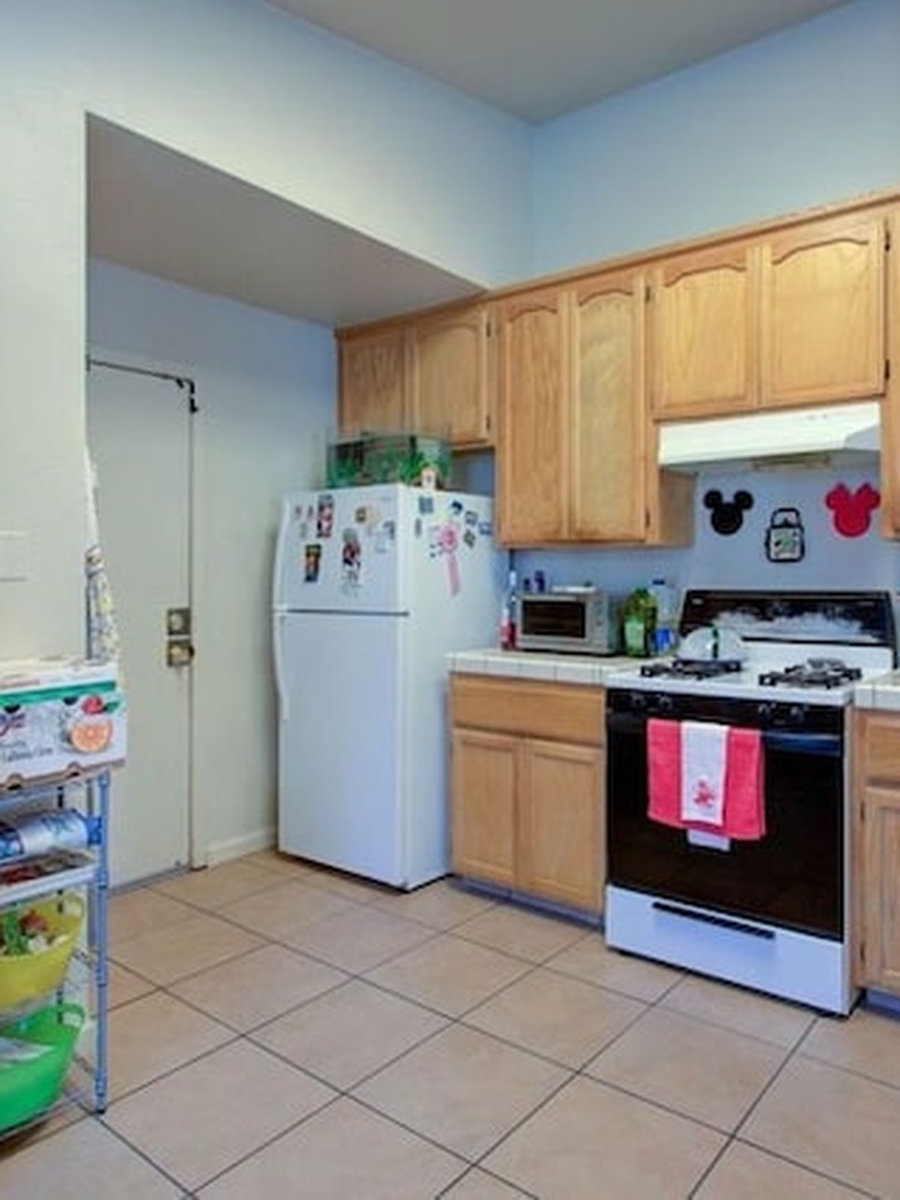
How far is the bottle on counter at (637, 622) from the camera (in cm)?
333.4
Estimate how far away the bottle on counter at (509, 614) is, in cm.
370.5
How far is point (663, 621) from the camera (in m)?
3.396
